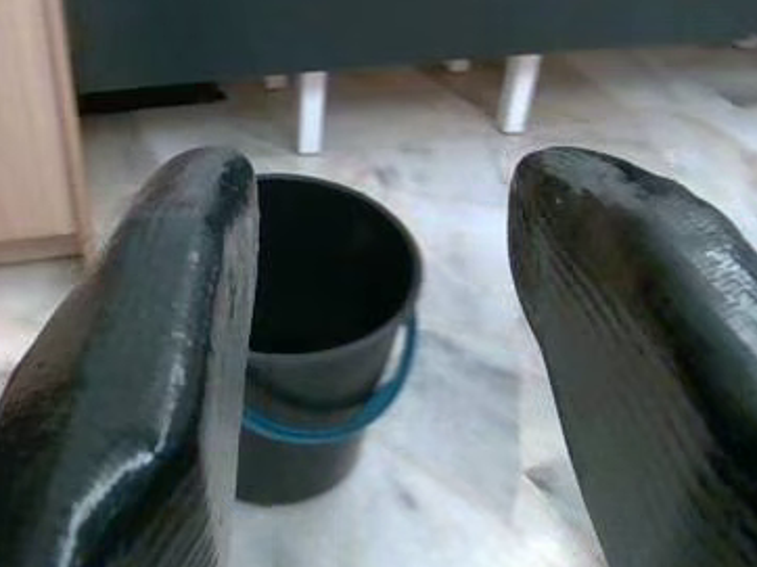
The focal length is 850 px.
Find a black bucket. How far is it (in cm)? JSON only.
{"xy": [325, 383], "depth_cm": 76.6}
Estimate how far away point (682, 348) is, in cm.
6.3
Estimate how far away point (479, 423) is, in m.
1.00
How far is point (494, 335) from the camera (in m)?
1.11
